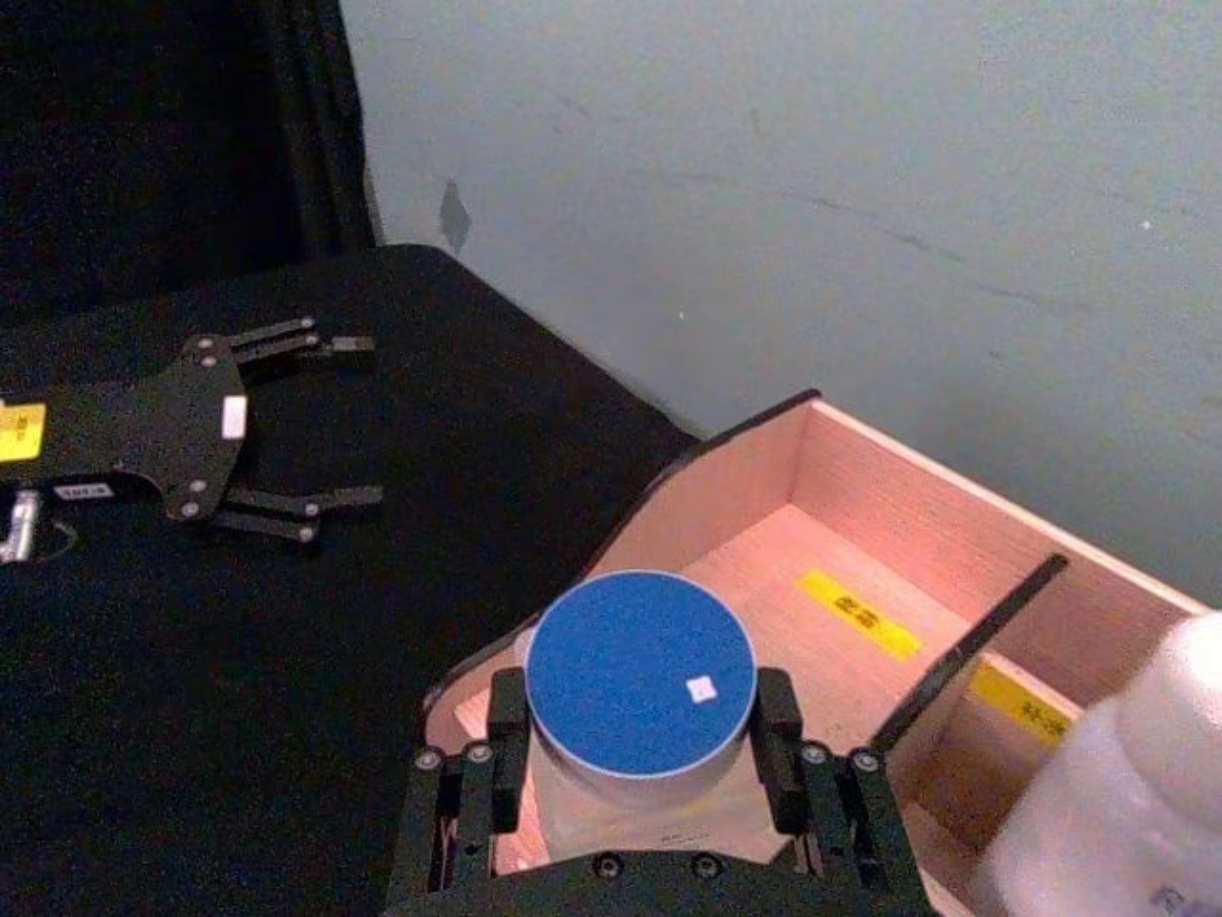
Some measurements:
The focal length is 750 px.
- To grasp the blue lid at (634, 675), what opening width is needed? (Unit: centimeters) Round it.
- Just about 4 cm.
